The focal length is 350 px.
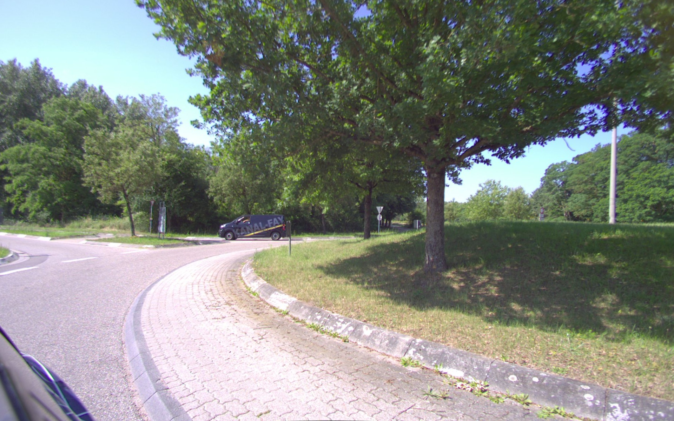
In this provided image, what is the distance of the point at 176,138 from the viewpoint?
1279 inches

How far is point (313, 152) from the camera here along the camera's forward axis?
8.39m

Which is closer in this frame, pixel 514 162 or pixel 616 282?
pixel 616 282

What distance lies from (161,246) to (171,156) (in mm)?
15772

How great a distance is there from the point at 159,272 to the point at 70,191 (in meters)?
39.2

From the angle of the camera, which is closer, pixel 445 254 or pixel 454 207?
pixel 445 254

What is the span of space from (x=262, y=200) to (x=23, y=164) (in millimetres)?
32734

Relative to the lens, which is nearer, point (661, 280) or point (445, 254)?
point (661, 280)

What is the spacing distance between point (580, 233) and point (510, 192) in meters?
40.7

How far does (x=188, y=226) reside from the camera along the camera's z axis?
37511 millimetres

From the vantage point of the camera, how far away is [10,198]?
41.6m

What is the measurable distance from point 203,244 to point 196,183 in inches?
533

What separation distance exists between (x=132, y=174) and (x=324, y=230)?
1704 centimetres

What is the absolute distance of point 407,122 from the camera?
4703 mm

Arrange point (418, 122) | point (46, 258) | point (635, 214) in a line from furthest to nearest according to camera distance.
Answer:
1. point (635, 214)
2. point (46, 258)
3. point (418, 122)

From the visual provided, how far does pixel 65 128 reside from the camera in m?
39.3

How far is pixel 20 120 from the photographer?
141ft

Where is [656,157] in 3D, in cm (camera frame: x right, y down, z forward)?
(5014, -777, 5412)

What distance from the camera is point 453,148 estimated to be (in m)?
5.56

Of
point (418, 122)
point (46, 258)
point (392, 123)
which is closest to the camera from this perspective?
point (392, 123)

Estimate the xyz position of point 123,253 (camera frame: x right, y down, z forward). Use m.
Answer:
(-9.23, 1.90, 15.54)

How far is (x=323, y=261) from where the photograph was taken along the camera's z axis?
33.0ft

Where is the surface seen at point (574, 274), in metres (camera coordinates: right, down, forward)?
(3.91, 1.02, 5.65)
